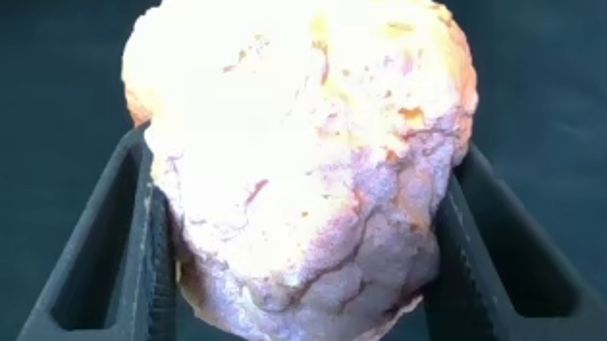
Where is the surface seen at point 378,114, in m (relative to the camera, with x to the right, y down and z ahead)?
(0.011, -0.008, 0.092)

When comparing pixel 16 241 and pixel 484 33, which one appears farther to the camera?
pixel 484 33

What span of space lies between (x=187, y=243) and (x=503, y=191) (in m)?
0.049

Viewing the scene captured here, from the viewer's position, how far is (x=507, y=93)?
0.693ft

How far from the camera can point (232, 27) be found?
96 millimetres

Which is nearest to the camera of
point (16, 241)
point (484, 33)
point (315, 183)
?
point (315, 183)

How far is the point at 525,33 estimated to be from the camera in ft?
0.694

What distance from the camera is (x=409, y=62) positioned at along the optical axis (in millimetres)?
94

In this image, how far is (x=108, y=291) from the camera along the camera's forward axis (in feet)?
0.292

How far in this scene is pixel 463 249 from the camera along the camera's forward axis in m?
0.091

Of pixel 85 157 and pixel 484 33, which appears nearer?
pixel 85 157

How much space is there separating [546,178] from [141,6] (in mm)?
143

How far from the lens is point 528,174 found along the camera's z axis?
0.214 meters

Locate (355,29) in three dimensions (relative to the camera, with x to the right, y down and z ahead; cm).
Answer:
(0.8, -2.1, 9.6)

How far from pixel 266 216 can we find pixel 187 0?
1.61 inches

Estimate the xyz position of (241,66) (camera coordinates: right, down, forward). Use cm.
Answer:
(-0.9, -1.6, 9.2)

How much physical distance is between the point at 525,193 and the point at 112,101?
13.7cm

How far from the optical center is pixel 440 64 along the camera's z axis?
9.6 cm

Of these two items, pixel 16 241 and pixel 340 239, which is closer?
pixel 340 239

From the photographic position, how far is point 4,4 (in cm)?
18.2

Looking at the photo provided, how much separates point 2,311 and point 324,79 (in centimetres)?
14.6

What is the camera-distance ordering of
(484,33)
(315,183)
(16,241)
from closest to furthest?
(315,183) → (16,241) → (484,33)
